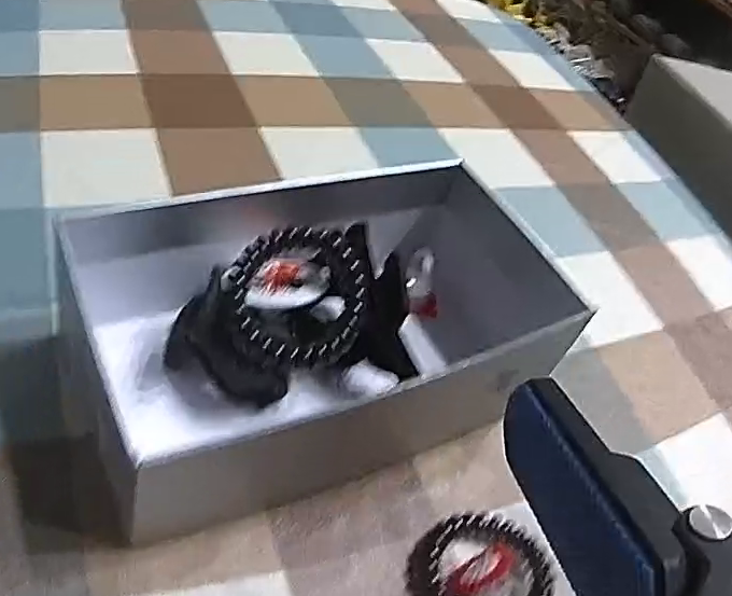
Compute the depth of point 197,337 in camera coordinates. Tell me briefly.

It's about 23.2 centimetres away.

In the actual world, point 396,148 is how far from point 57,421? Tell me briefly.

It comes to 26.9 centimetres.

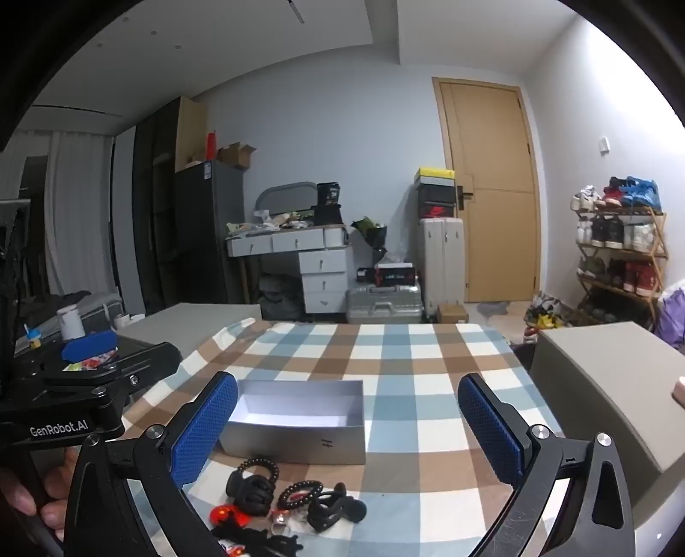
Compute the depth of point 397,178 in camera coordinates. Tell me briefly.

It's about 205.9 centimetres away.

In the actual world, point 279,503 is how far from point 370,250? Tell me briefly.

It comes to 208.4 centimetres.

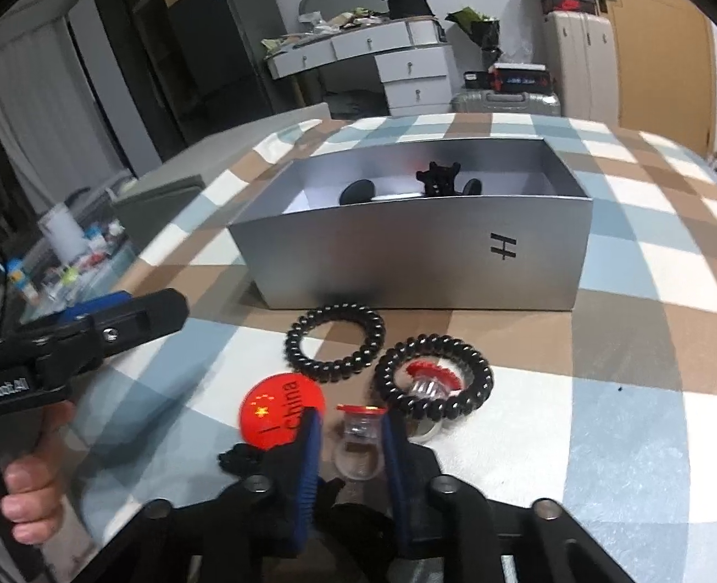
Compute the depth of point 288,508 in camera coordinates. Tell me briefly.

It's about 6.7 centimetres away.

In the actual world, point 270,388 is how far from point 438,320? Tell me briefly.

It comes to 9.2 centimetres.

